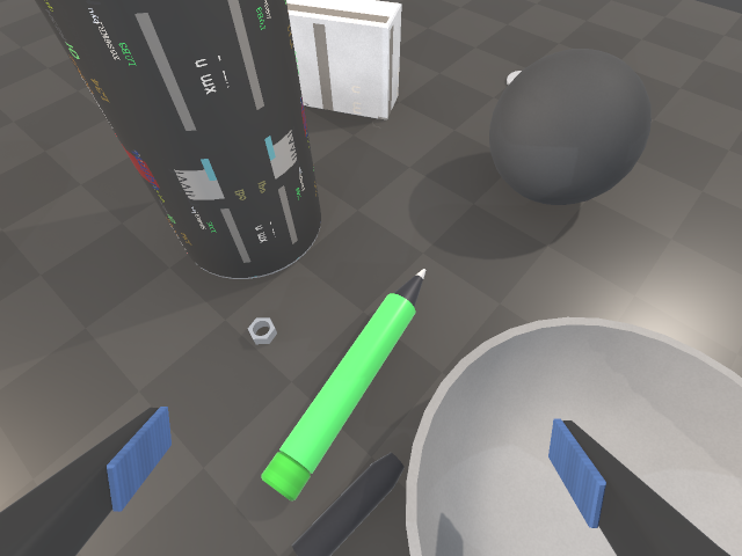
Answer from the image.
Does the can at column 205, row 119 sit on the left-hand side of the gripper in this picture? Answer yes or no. Yes
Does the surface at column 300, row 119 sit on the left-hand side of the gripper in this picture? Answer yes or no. Yes
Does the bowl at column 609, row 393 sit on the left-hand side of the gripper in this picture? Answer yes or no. No
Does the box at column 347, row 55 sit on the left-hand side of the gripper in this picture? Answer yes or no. Yes
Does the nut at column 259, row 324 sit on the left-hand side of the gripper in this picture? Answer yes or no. Yes
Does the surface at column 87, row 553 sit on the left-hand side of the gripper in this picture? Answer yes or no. Yes
